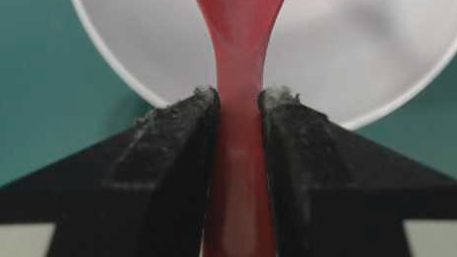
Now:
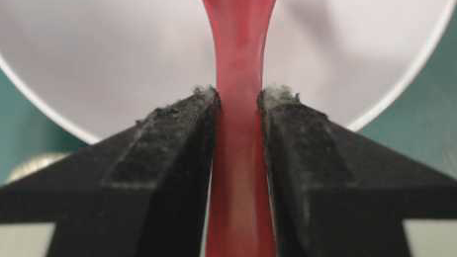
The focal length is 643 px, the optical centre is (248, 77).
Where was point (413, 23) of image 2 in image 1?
[450, 11]
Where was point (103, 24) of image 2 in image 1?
[185, 18]
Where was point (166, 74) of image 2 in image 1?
hidden
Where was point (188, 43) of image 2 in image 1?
hidden
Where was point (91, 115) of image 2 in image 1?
[175, 89]
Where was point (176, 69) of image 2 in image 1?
hidden
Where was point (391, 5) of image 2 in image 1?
out of view
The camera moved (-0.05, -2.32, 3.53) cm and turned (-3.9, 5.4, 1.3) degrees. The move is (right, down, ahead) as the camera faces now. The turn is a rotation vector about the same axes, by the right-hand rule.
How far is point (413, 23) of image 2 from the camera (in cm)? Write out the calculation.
Same point in image 1: (450, 11)
Lens distortion: small
Without the rotation = (450, 11) rotated by (3.9, -5.4, -1.3) degrees = (385, -35)
Parallax in y = -35 − 23 = -58 px
Pixels from centre = -35 − 77 = -112 px
Depth = (focal length × move down − pixels from centre × move ahead) ÷ parallax = (643 × (-2.32) − (-112) × 3.53) ÷ (-58) = (-1491.76 − (-395.36)) ÷ (-58) = -1096.4 ÷ (-58) = 18.9 cm
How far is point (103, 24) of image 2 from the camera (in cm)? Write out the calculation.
Same point in image 1: (185, 18)
Lens distortion: small
Without the rotation = (185, 18) rotated by (3.9, -5.4, -1.3) degrees = (120, -25)
Parallax in y = -25 − 24 = -49 px
Pixels from centre = -25 − 77 = -102 px
Depth = (focal length × move down − pixels from centre × move ahead) ÷ parallax = (643 × (-2.32) − (-102) × 3.53) ÷ (-49) = (-1491.76 − (-360.06)) ÷ (-49) = -1131.7 ÷ (-49) = 23.1 cm
